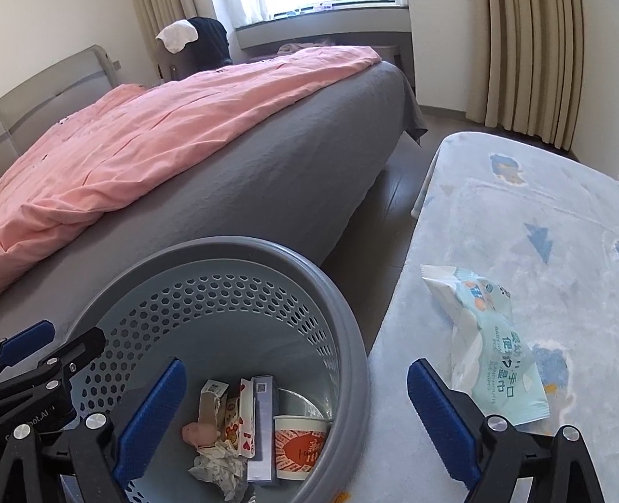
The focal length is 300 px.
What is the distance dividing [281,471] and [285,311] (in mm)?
201

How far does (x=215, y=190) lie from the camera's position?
35.3cm

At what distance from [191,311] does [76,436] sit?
0.26 metres

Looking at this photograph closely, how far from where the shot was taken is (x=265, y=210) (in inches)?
16.15

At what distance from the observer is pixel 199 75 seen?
106.7 cm

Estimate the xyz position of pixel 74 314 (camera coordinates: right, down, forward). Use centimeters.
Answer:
(-23.6, 5.7, 22.3)

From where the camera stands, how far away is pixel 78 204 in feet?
0.87

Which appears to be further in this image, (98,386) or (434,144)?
(434,144)

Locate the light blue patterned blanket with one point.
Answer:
(587, 227)

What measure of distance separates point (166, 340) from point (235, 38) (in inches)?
103.44

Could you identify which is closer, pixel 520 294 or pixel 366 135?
pixel 520 294

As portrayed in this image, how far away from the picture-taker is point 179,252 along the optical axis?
0.850ft

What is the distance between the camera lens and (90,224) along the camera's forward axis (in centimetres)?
30.0

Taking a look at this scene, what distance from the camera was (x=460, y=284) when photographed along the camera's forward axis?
0.530ft

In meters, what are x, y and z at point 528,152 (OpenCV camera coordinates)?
(0.344, -0.165, 0.355)

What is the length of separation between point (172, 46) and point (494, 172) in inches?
72.62

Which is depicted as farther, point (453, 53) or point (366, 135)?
point (453, 53)

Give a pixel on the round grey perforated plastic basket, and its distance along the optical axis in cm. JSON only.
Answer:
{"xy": [346, 328], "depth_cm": 17.1}

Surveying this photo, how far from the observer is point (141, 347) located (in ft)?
0.89
